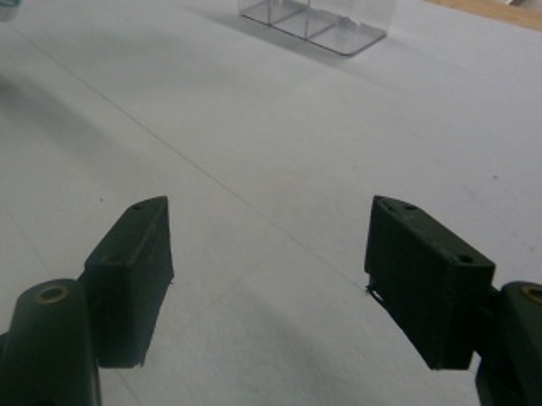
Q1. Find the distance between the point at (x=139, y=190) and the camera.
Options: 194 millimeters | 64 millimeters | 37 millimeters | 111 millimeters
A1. 194 millimeters

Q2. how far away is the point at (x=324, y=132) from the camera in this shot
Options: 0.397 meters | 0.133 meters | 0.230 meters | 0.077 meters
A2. 0.230 meters

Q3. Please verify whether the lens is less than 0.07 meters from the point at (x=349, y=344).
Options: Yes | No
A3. No

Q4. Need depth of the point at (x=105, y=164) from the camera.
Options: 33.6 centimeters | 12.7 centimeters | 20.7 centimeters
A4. 20.7 centimeters

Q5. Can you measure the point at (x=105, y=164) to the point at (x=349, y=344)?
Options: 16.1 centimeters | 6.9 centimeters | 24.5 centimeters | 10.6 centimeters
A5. 16.1 centimeters

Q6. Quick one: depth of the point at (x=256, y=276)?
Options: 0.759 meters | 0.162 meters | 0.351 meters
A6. 0.162 meters

